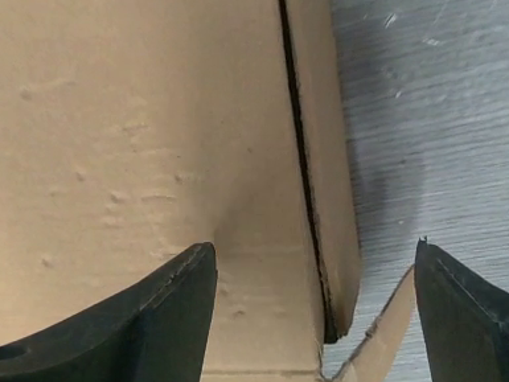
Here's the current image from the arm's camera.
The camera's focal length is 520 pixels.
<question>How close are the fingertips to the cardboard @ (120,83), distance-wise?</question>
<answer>7.4 centimeters</answer>
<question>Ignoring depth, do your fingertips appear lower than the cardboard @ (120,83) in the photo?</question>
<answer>yes</answer>
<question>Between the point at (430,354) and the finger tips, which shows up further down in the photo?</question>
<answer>the point at (430,354)</answer>
